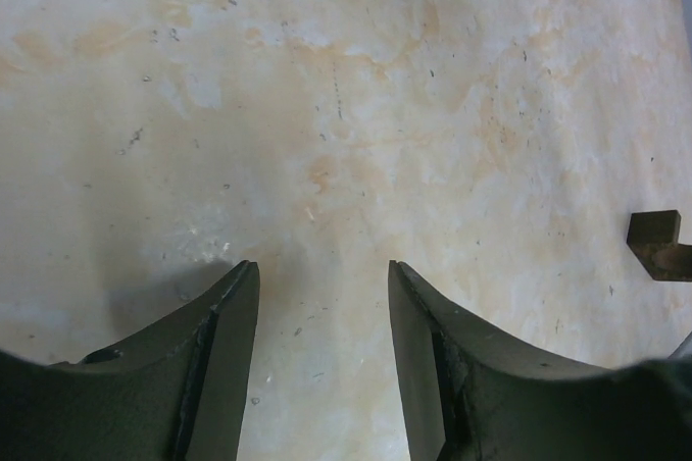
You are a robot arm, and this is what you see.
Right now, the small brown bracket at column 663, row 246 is 31.1 cm from the gripper tips.
